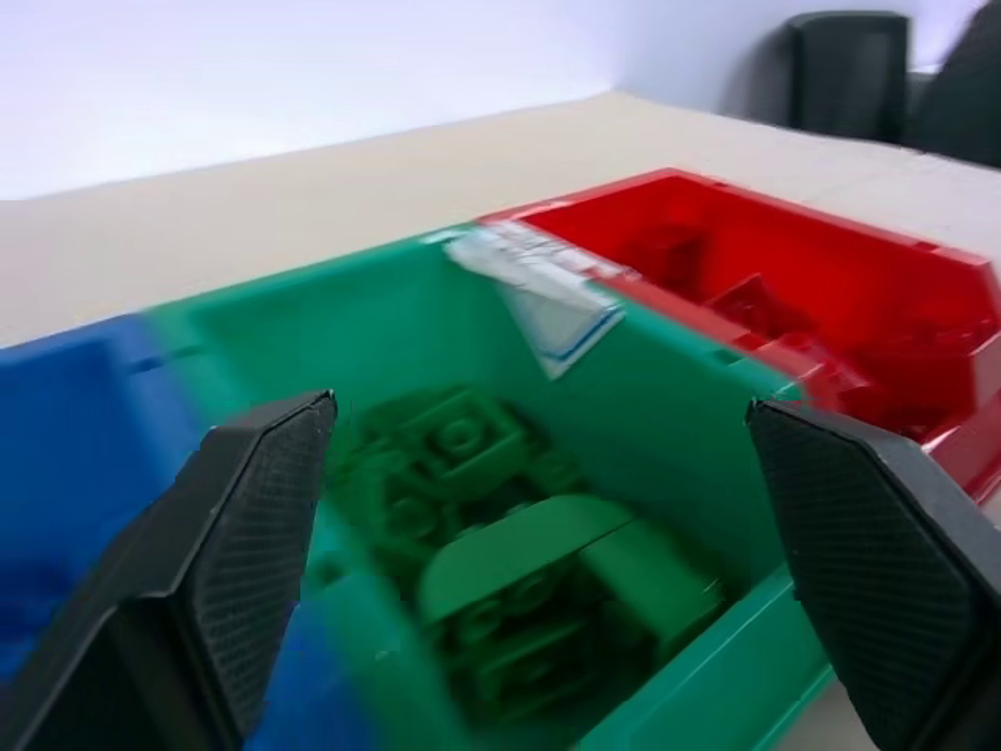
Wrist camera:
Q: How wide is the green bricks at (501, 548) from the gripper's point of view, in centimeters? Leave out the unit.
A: 5.0
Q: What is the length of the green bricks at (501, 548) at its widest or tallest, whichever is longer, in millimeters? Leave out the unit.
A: 71
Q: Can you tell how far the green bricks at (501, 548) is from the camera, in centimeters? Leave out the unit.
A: 17.3
